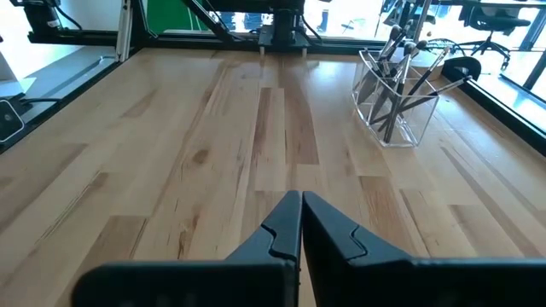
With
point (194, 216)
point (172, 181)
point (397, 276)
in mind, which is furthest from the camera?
point (172, 181)

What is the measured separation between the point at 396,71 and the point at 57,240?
1.524 feet

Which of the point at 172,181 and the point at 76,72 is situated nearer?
the point at 172,181

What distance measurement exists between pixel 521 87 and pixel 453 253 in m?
3.64

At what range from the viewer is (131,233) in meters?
0.26

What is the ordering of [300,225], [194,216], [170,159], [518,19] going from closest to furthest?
[300,225] → [194,216] → [170,159] → [518,19]

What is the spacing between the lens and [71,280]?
223 mm

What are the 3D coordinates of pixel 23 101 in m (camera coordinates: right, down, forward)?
(-0.405, -0.085, 0.437)

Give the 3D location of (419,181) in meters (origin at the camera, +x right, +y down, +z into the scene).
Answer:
(0.171, 0.032, 0.333)

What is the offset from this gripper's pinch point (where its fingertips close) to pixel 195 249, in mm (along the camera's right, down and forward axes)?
(-84, 67, 140)

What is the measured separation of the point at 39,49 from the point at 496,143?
95.7 cm

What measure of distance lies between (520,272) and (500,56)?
15.023 feet

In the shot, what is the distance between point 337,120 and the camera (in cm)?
44.3

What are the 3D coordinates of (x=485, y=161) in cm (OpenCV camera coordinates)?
(28.1, 0.9, 37.0)

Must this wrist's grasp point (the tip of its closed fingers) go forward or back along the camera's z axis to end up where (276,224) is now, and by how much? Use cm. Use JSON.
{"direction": "back", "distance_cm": 3.4}

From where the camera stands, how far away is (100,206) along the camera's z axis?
284 mm

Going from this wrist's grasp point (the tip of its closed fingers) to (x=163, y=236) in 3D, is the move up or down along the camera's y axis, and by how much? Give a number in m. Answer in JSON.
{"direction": "down", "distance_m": 0.059}

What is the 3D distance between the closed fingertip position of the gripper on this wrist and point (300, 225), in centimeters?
3.2

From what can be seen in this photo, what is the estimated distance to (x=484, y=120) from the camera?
18.17 inches

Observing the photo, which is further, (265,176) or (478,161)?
(478,161)

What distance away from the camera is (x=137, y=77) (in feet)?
1.81

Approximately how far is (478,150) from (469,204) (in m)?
0.13

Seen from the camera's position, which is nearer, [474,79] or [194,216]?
[194,216]

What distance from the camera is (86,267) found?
232 mm

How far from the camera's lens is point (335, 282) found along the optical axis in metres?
0.07

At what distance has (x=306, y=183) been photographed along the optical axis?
324mm

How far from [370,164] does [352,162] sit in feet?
0.07
